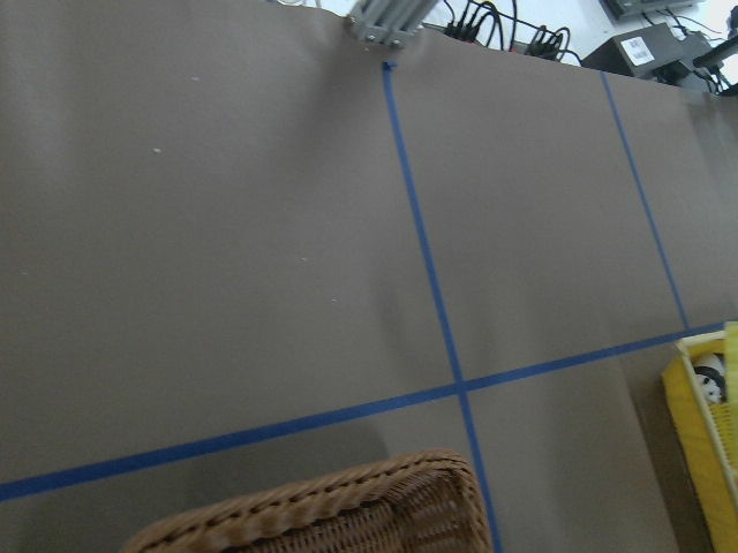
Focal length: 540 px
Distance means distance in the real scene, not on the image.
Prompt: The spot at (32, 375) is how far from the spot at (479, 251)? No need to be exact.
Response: About 0.41 m, straight-line.

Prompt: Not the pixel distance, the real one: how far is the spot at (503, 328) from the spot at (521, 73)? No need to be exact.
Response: About 0.35 m.

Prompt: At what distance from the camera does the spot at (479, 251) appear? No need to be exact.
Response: The spot at (479, 251) sits about 0.56 m away.

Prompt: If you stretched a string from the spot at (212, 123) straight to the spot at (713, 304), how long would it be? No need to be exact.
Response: 0.71 m or so.

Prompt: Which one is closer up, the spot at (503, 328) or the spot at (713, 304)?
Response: It's the spot at (503, 328).

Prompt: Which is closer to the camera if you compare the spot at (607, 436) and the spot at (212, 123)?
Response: The spot at (212, 123) is closest.

